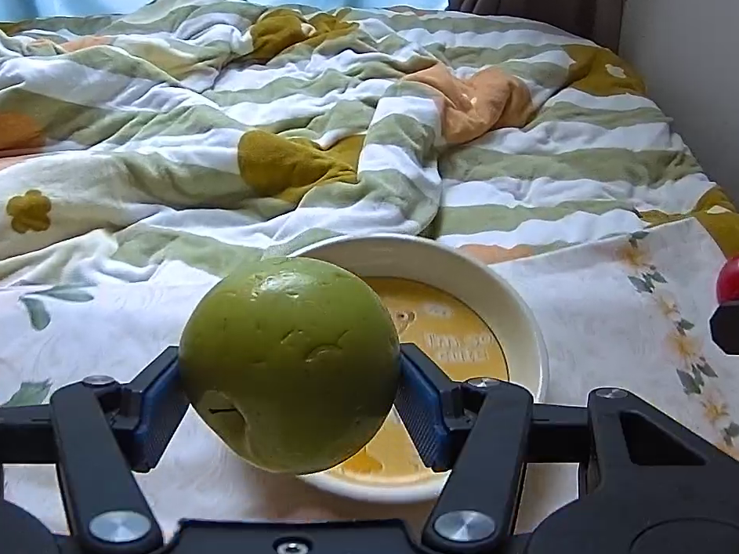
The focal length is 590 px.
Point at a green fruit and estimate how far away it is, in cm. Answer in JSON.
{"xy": [290, 362], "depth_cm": 11.8}
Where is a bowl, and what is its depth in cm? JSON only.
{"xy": [481, 305], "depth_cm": 38.5}
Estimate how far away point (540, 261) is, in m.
0.451
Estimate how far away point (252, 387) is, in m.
0.119
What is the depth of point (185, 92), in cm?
92.7
